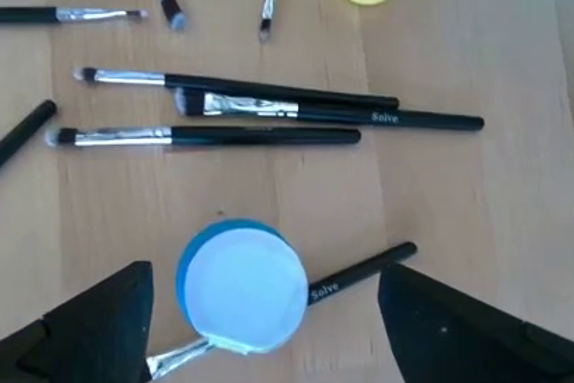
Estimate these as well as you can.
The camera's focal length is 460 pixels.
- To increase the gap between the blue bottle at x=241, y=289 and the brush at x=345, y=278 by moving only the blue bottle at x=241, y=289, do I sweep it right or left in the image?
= left
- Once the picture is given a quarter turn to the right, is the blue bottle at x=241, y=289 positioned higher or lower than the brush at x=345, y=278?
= higher
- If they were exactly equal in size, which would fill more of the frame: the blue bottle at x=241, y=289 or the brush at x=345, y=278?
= the blue bottle
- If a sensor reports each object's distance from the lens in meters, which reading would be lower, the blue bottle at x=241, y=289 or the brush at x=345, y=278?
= the blue bottle
